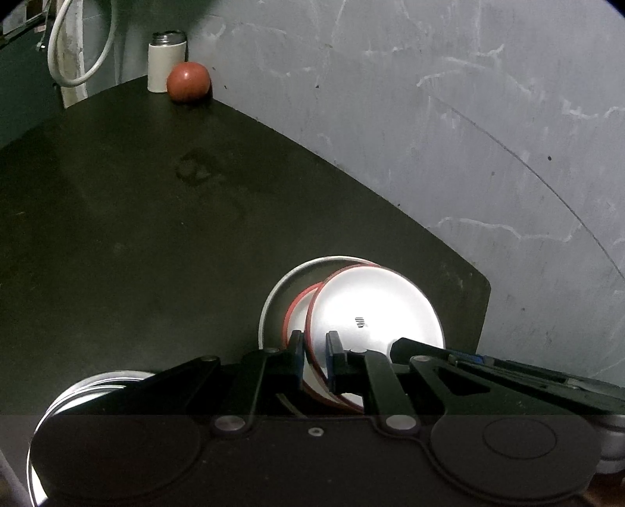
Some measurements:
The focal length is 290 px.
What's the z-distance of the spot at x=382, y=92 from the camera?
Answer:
The spot at x=382, y=92 sits 10.9 inches from the camera.
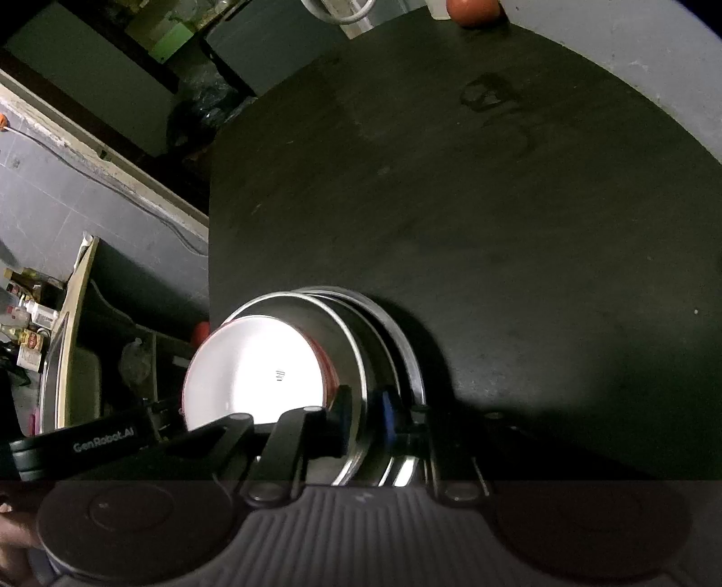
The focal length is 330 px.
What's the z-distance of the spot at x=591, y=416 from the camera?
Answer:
The spot at x=591, y=416 sits 6.0 inches from the camera.
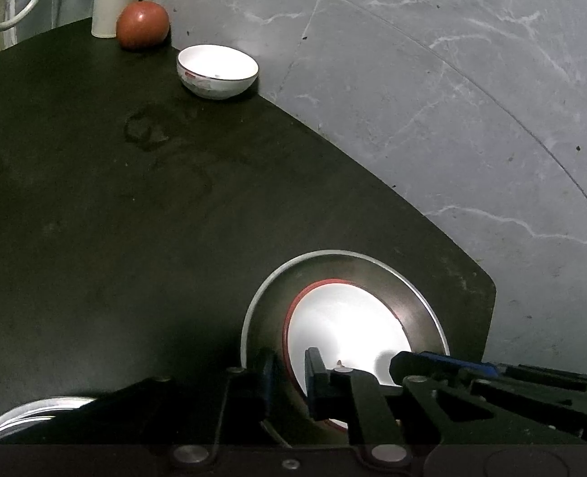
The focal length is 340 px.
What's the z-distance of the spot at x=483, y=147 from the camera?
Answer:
The spot at x=483, y=147 sits 10.7 inches from the camera.
